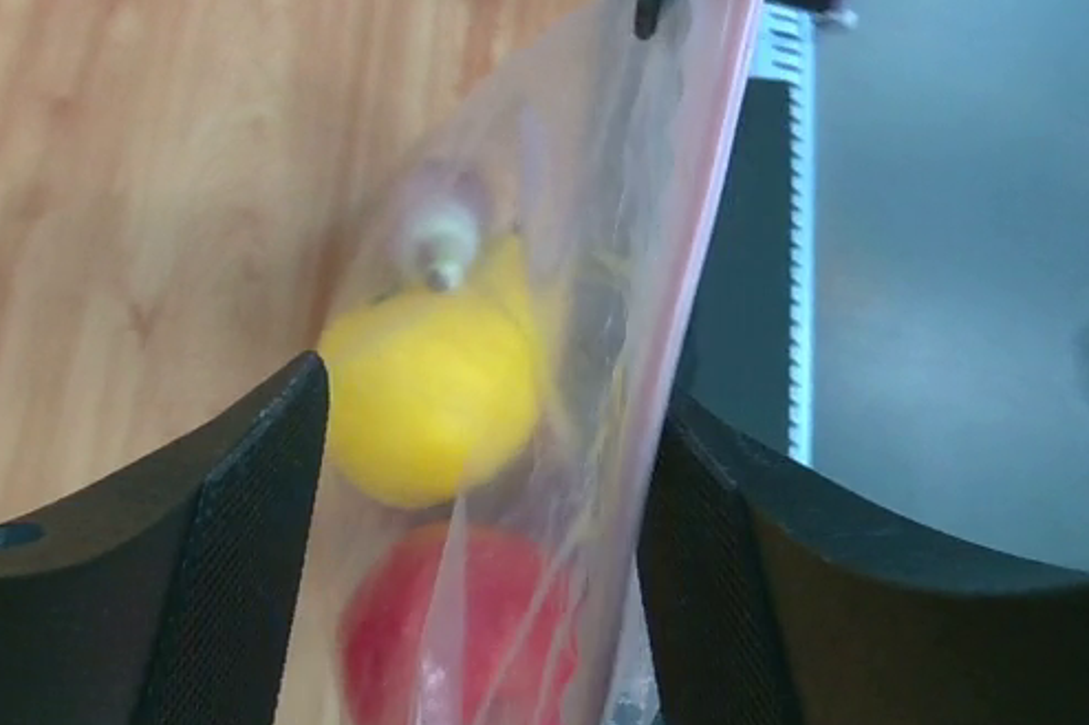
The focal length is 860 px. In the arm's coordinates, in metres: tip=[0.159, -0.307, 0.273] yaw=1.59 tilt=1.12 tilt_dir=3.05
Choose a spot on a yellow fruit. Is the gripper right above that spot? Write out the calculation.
Yellow fruit: at (430, 448)
Going straight down, the gripper lands at: (375, 430)
Gap right in the picture ≈ 0.017 m
Gap up in the picture ≈ -0.006 m
Picture right, in the arm's axes = (cos(yaw), sin(yaw)) = (cos(1.59), sin(1.59)) = (-0.019, 1.000)
Picture up, in the arm's axes = (-sin(yaw), cos(yaw)) = (-1.000, -0.019)
Move = gap right * picture right + gap up * picture up = 0.017 * (-0.019, 1.000) + (-0.006) * (-1.000, -0.019) = (0.006, 0.017) m
New position = tip + move = (0.159, -0.307) + (0.006, 0.017) = (0.165, -0.290) m
Length of the move = sqrt(0.006^2 + 0.017^2) = 0.018 m
Lined up (within 0.02 m)? 0.018 < 0.02, so yes
